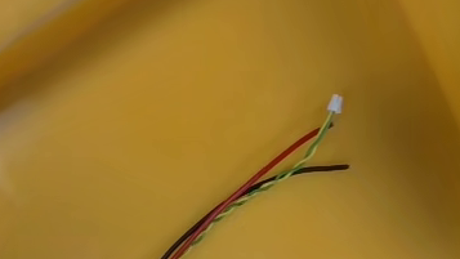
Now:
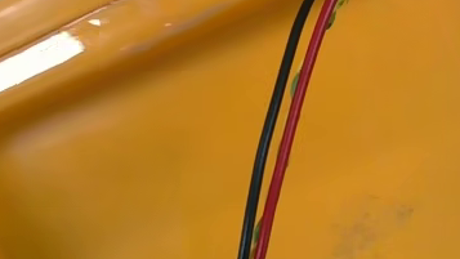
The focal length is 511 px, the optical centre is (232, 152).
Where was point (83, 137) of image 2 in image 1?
out of view
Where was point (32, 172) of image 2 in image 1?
out of view
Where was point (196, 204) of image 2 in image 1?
out of view
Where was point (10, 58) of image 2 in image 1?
out of view
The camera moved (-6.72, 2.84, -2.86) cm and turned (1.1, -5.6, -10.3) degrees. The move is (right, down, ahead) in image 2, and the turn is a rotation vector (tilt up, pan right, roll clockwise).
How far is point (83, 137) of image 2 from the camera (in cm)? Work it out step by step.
Same point in image 1: out of view, so can't triangulate
Estimated depth ≈ 23.6 cm
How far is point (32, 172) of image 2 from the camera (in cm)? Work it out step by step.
Same point in image 1: out of view, so can't triangulate
Estimated depth ≈ 24.4 cm
